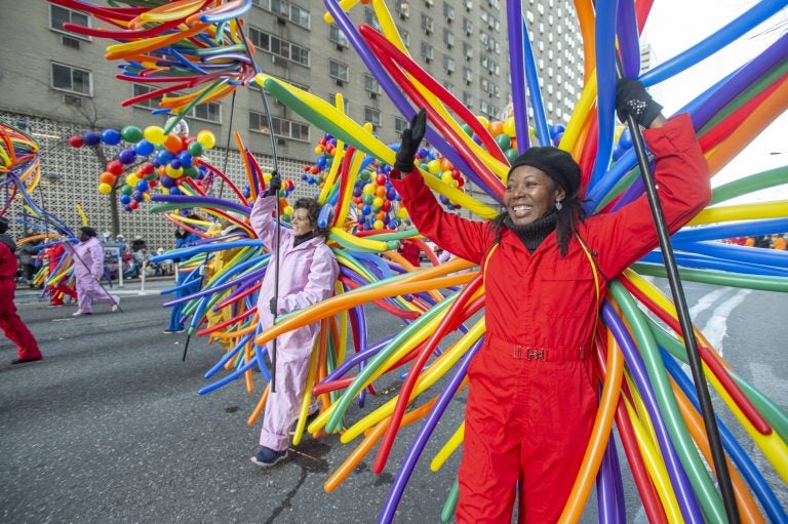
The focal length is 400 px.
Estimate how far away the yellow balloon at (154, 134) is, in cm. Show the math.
Endpoints: (143, 135), (166, 135)
Physical size ≈ 19.2 cm
Size in pixels = 166 - 143 = 23 px
Distance = focal length * physical size / size in pixels = 400 * 19.2 / 23 = 333.9 cm
